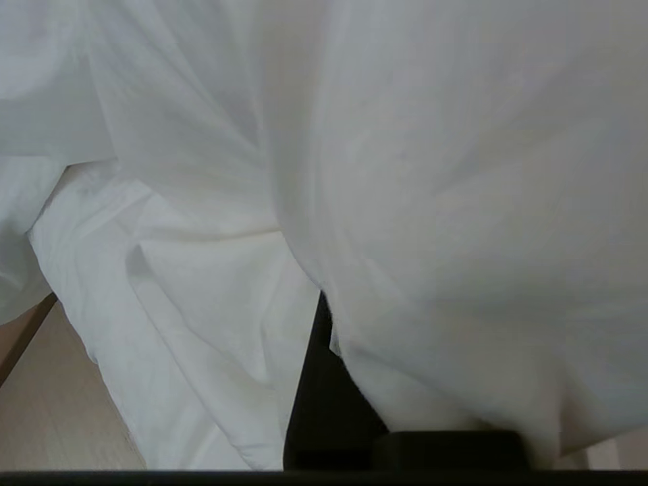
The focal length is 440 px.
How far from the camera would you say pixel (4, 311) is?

25.6 inches.

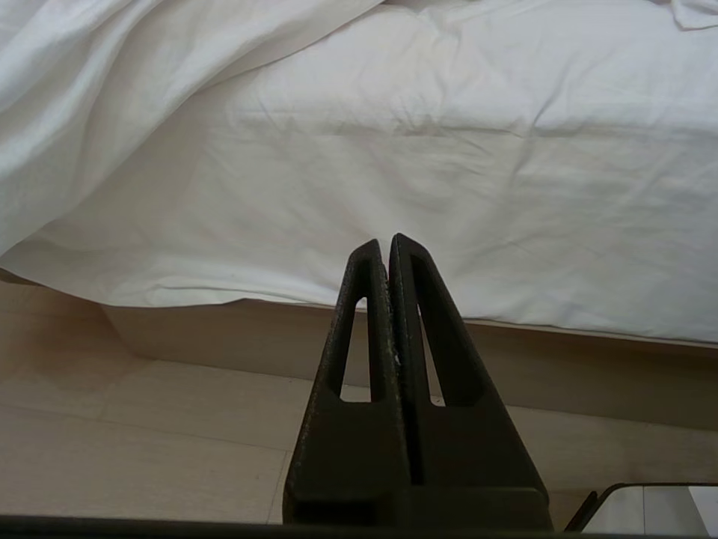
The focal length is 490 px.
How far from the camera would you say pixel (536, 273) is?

19.7 inches.

